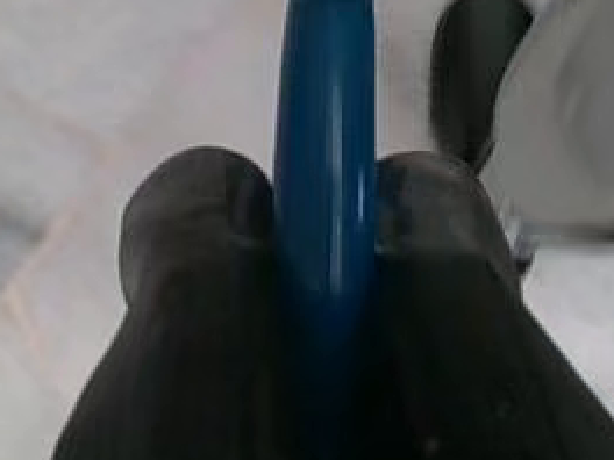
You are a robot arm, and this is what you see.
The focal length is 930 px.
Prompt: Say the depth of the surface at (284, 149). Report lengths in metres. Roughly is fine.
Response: 0.08 metres.

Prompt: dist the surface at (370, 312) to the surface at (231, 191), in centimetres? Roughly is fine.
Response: 2 centimetres.

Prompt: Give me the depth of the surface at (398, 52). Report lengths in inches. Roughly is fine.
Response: 25 inches.

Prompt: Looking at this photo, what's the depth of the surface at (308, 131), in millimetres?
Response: 80 millimetres.

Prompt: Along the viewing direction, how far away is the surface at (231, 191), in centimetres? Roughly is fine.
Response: 9 centimetres.

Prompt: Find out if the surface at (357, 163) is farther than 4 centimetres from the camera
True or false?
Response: True.

